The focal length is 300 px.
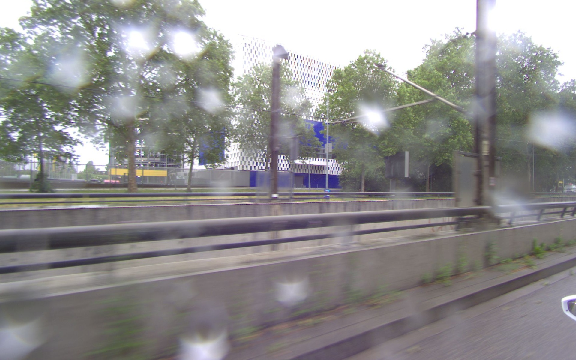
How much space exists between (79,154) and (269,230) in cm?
3012

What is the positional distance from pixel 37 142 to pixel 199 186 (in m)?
22.0

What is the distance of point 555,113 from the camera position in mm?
43245

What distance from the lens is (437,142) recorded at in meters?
36.6

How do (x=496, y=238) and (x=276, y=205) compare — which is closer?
(x=496, y=238)

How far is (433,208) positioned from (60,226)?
57.7 ft

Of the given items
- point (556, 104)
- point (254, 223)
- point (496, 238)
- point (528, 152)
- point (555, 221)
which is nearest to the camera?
point (496, 238)

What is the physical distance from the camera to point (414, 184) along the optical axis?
53.2 metres

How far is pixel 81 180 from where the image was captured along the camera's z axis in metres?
40.5

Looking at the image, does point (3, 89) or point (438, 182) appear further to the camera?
point (438, 182)

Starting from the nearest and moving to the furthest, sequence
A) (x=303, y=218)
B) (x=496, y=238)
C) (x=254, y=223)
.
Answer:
(x=496, y=238)
(x=254, y=223)
(x=303, y=218)

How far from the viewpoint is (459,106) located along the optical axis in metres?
5.63

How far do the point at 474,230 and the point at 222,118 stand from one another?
120 ft

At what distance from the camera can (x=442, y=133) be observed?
115 feet

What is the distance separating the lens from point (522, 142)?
58.6m

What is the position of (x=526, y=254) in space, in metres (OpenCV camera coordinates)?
(4.39, 1.30, 5.50)

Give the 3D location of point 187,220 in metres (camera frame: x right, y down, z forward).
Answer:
(-3.43, 1.25, 9.91)

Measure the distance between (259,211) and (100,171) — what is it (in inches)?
1566

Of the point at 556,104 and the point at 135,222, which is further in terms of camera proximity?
the point at 556,104

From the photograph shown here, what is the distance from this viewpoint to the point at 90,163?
41097mm

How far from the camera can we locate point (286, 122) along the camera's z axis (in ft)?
136

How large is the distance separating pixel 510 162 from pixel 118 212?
74329 millimetres

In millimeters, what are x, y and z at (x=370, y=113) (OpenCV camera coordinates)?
(2019, -1667, 7440)
